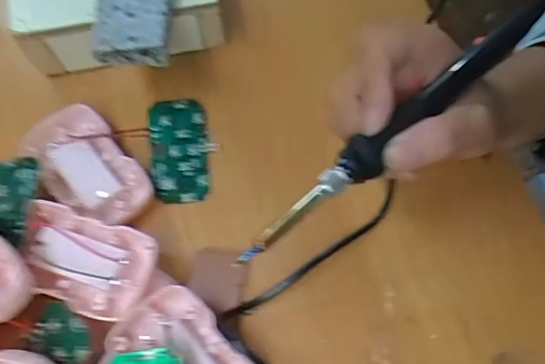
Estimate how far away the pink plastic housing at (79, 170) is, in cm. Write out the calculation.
Opposite edges: (45, 117), (129, 223)
Actual size: about 9.0 cm
Apparent size = sqrt((129 - 45)^2 + (223 - 117)^2) = 135 px
Focal length: about 490 px
Depth = focal length * actual size / apparent size = 490 * 9.0 / 135 = 32.7 cm
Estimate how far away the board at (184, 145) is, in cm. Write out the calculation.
Opposite edges: (178, 99), (183, 204)
Actual size: about 7.2 cm
Apparent size = sqrt((183 - 178)^2 + (204 - 99)^2) = 105 px
Depth = focal length * actual size / apparent size = 490 * 7.2 / 105 = 33.6 cm
